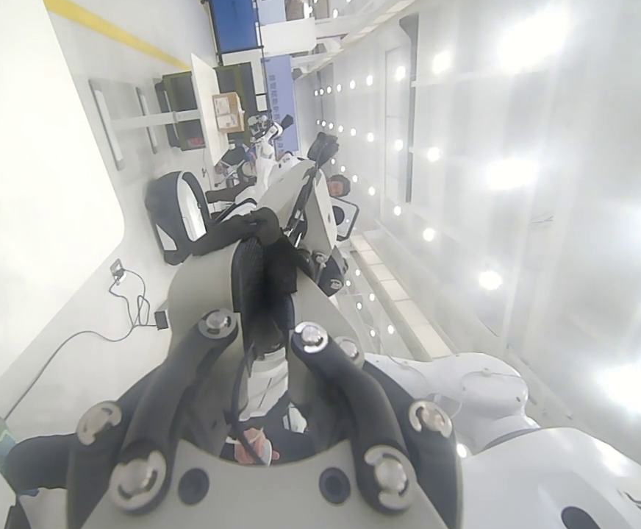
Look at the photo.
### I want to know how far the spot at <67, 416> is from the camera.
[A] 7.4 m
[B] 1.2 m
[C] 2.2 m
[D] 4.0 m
B

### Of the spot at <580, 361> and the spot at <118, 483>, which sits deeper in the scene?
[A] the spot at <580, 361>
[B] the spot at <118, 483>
A

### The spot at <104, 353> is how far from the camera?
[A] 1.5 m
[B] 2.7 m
A

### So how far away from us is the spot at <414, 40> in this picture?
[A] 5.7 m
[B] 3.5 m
A

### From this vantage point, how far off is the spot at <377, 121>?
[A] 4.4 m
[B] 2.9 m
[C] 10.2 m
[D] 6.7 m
D

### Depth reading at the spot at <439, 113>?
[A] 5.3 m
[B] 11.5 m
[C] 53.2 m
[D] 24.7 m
A

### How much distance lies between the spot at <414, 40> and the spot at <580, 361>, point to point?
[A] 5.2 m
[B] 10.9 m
A

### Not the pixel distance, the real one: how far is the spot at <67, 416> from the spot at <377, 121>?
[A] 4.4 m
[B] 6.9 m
B

